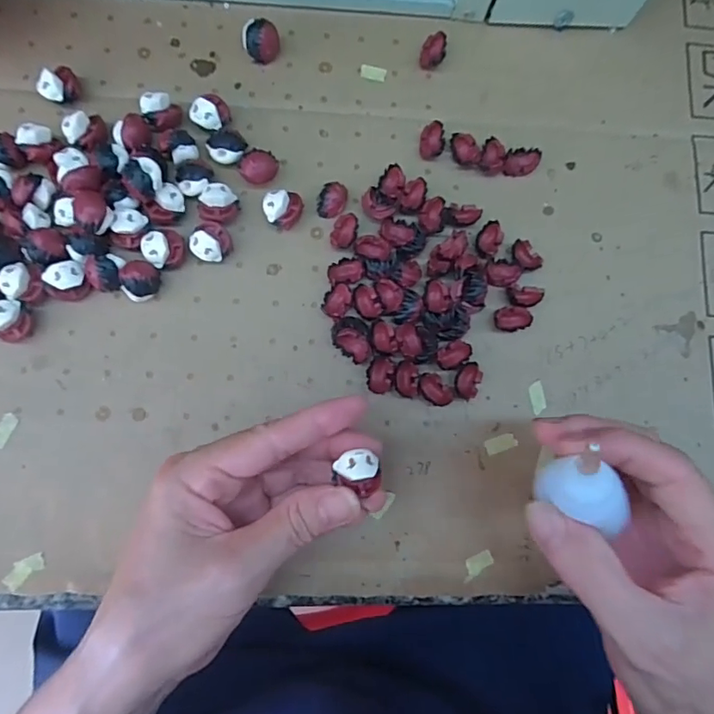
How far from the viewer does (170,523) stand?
191 mm

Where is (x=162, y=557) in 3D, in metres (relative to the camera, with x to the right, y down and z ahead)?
(-0.071, 0.073, 0.186)

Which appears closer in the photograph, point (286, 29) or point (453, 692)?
point (286, 29)

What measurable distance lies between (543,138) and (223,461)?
0.249 metres

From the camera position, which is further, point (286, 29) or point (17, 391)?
point (286, 29)

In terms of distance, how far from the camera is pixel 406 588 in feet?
0.828

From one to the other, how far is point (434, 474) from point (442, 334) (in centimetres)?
7.1

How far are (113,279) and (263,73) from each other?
0.144 meters

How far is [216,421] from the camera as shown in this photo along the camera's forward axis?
0.256 metres

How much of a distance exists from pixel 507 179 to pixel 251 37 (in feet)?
0.525

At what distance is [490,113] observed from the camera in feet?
0.977

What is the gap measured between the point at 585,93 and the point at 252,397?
0.857 ft

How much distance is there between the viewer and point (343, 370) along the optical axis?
265 millimetres

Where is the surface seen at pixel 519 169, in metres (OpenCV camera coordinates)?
(0.090, -0.105, 0.286)

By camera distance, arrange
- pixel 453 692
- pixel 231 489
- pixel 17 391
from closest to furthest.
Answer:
pixel 231 489
pixel 17 391
pixel 453 692

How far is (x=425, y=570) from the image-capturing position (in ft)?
0.832

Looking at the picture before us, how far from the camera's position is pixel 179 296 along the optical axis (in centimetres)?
26.7

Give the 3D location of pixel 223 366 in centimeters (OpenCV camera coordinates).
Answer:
(-6.8, 0.5, 26.2)

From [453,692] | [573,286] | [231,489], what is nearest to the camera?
[231,489]

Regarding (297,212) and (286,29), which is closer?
(297,212)

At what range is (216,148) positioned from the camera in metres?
0.268

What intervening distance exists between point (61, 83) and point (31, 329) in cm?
13.0

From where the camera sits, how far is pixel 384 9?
0.296 meters
